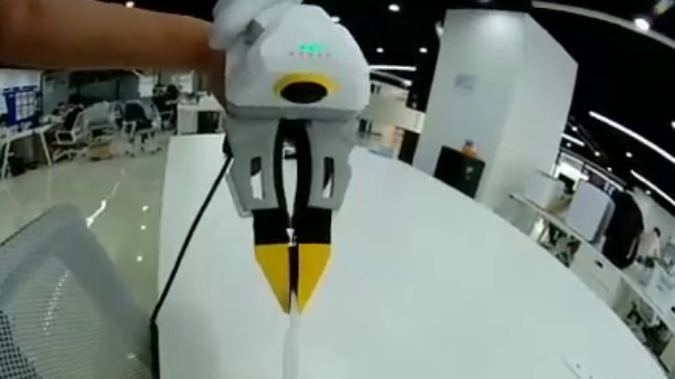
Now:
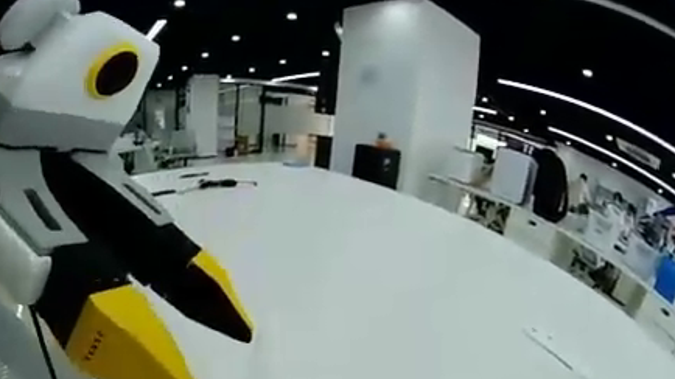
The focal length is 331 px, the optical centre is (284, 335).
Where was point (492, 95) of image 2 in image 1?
[582, 126]
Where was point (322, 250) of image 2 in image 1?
[394, 242]
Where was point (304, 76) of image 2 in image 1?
[399, 69]
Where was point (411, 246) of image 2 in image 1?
[478, 256]
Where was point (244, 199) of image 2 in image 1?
hidden
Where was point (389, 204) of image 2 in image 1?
[465, 212]
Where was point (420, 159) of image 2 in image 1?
[503, 174]
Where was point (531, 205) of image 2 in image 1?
[600, 246]
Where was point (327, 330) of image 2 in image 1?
[386, 316]
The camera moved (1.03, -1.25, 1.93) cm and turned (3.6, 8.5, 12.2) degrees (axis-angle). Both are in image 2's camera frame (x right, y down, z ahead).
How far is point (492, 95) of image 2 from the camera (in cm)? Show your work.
Match in image 1: (582, 126)
Lens distortion: too large to triangulate
Estimated depth ≈ 321.0 cm
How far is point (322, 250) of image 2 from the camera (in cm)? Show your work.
Match in image 1: (394, 242)
Lens distortion: too large to triangulate
Estimated depth ≈ 62.1 cm
